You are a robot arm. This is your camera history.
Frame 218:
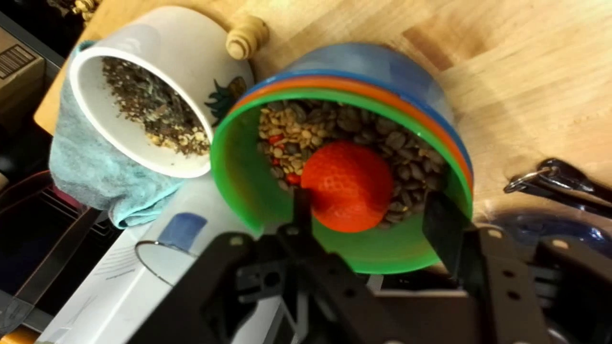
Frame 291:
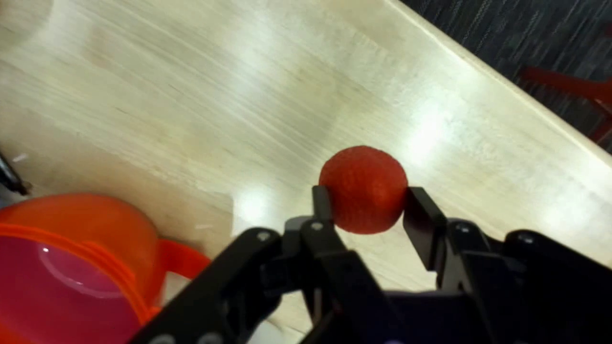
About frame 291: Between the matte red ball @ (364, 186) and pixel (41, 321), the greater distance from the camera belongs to pixel (41, 321).
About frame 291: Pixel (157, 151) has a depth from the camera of 25 centimetres.
